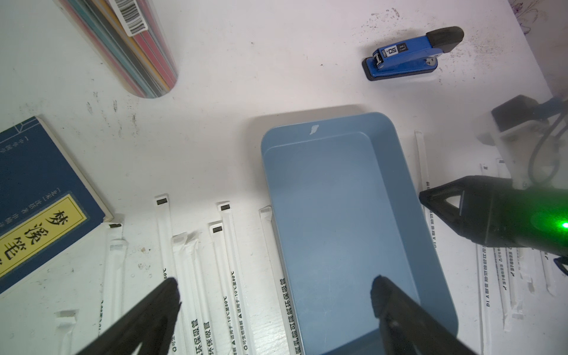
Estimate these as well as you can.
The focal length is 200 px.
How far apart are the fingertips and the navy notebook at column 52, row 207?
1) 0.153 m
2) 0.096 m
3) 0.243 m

3

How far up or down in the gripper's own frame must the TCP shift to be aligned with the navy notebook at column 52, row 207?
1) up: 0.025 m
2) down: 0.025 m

2

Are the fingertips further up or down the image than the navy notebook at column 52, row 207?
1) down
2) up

1

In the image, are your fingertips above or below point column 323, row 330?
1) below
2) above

2

